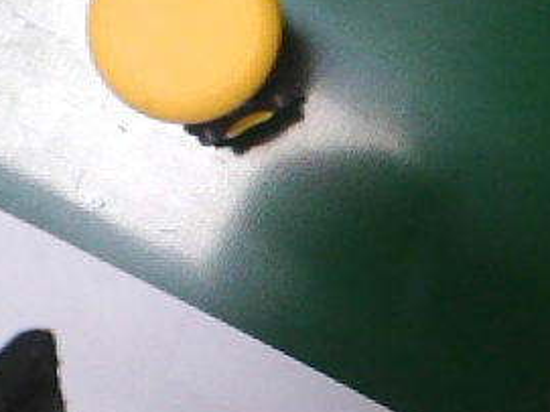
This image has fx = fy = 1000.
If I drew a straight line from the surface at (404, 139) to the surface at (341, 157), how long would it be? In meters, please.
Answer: I get 0.017m.
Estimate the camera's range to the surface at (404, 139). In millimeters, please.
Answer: 261mm from the camera.
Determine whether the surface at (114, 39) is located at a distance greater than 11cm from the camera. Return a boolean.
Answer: True
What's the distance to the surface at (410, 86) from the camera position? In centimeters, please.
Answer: The depth is 26.0cm.
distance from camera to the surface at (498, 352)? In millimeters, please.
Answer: The camera is 261mm from the surface at (498, 352).
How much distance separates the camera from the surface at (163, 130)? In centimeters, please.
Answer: 26.4cm from the camera.
